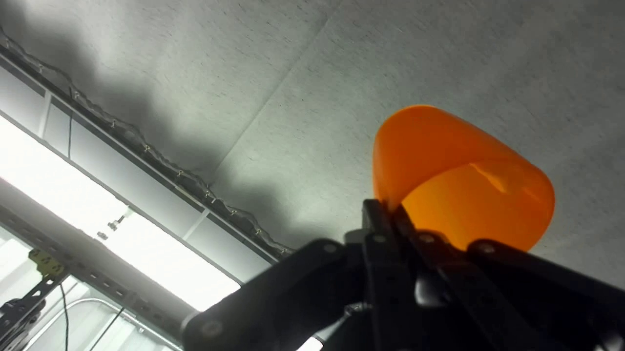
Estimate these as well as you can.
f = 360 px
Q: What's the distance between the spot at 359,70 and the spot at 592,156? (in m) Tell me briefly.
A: ~0.69 m
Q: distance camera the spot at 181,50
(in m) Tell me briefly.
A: Maybe 1.31 m.
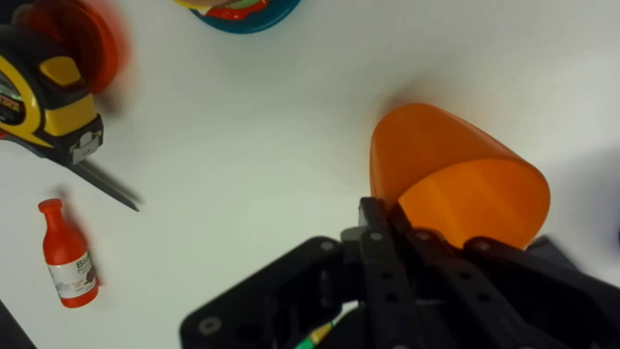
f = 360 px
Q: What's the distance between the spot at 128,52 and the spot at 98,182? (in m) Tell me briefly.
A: ~0.12 m
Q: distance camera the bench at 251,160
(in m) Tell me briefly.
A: Maybe 0.26 m.
